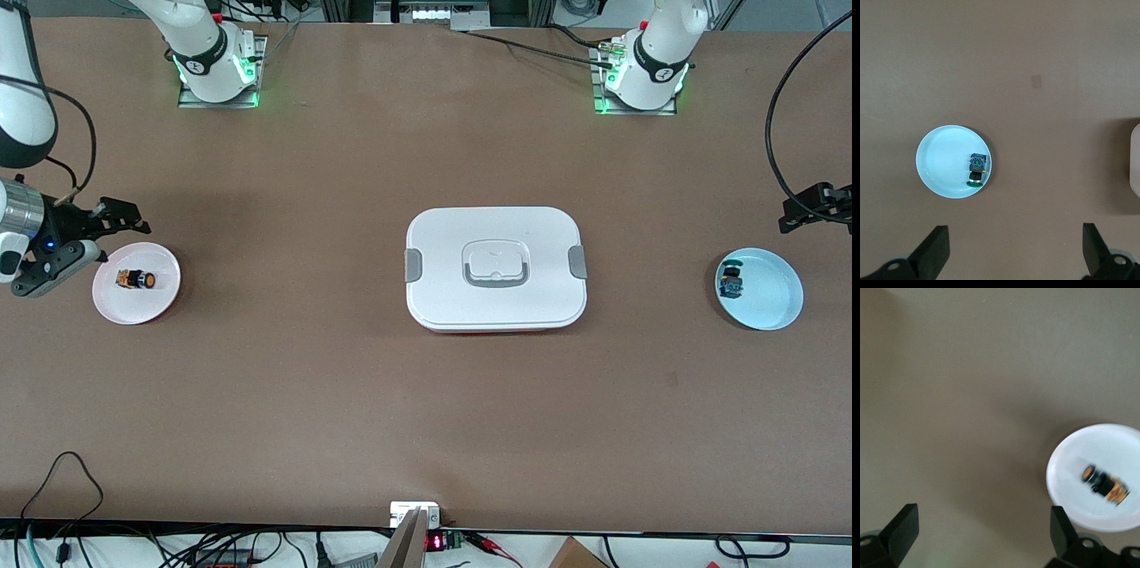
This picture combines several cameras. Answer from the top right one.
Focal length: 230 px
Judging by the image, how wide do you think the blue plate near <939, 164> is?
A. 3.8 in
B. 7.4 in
B. 7.4 in
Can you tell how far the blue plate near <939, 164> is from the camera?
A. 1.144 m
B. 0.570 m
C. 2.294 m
B. 0.570 m
